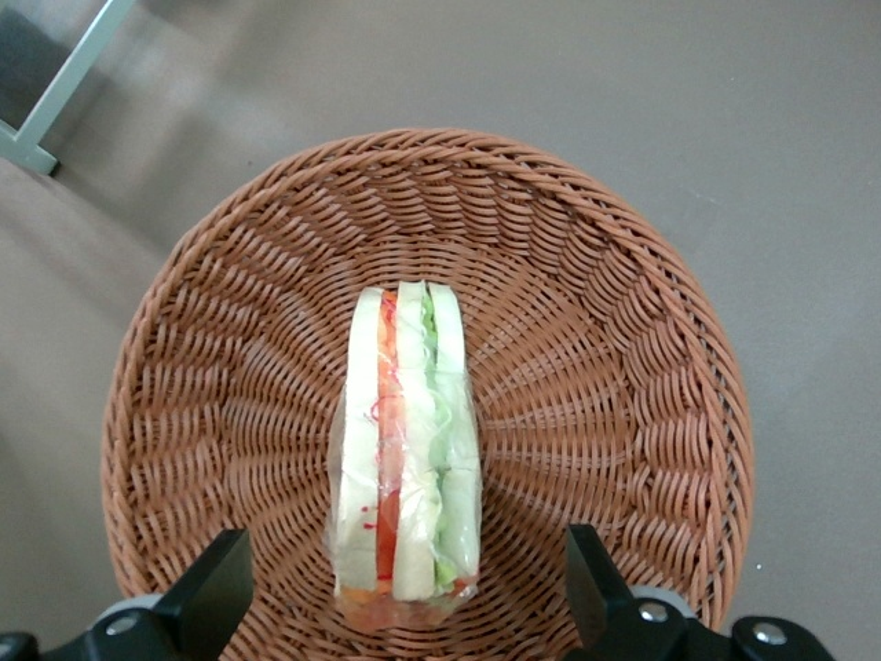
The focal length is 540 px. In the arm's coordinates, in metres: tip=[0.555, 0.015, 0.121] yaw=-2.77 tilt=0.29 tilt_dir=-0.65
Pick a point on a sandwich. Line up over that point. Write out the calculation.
Sandwich: at (406, 455)
Spot straight below the gripper: (412, 502)
Offset right in the picture ≈ -0.004 m
Offset up in the picture ≈ 0.014 m
Picture right, in the arm's axes = (cos(yaw), sin(yaw)) = (cos(-2.77), sin(-2.77)) = (-0.932, -0.363)
Picture up, in the arm's axes = (-sin(yaw), cos(yaw)) = (0.363, -0.932)
Move = offset right × picture right + offset up × picture up = -0.004 × (-0.932, -0.363) + 0.014 × (0.363, -0.932) = (0.009, -0.012) m
Target = tip + move = (0.555, 0.015) + (0.009, -0.012) = (0.564, 0.003) m
Length of the move = √(0.009² + (-0.012)²) = 0.015 m
Lined up already (within 0.02 m)? 0.015 < 0.02, so yes
